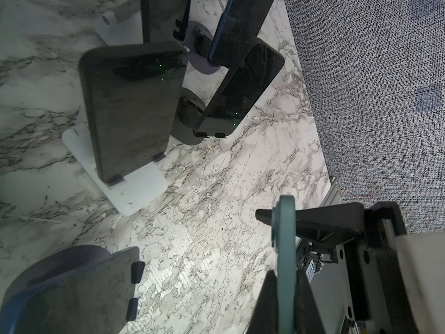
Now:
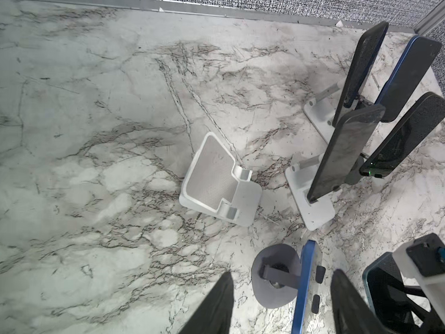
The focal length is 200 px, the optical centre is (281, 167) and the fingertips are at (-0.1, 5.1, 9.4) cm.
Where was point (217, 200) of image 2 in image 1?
out of view
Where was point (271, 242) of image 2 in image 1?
[47, 251]
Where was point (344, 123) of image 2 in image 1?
[91, 68]
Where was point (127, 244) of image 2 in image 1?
out of view
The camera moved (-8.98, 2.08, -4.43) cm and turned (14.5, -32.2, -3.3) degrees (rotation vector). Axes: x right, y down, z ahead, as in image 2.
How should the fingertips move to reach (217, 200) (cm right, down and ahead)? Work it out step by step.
In image 1: out of view, so can't triangulate
Depth ≈ 22.9 cm
Right of the camera ≈ -7.4 cm
Down from the camera ≈ 3.5 cm
Offset = (right, down, depth) - fingertips = (-7.4, 3.5, 22.9) - (-0.1, 5.1, 9.4) = (-7.3, -1.6, 13.5) cm
Would the fingertips close on that exact spot? no
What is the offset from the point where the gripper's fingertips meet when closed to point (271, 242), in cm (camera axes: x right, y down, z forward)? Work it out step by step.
In image 1: (47, 251)
Lens distortion: small
With the camera's turn undone = (47, 251) rotated by (-14.5, 32.2, 3.3) degrees = (204, 267)
Shift in x = 204 - 271 = -67 px
Pixels from centre = 204 - 281 = -77 px
Depth = (focal length · move right - pixels from centre · move ahead) / shift = (200 · (-8.98) - (-77) · (-4.43)) / (-67) = (-1796 - 341.11) / (-67) = -2137.11 / (-67) = 31.9 cm
Right of the camera ≈ -1.7 cm
Down from the camera ≈ 11.1 cm
Offset = (right, down, depth) - fingertips = (-1.7, 11.1, 31.9) - (-0.1, 5.1, 9.4) = (-1.6, 6.0, 22.5) cm
Would the fingertips close on that exact spot? no
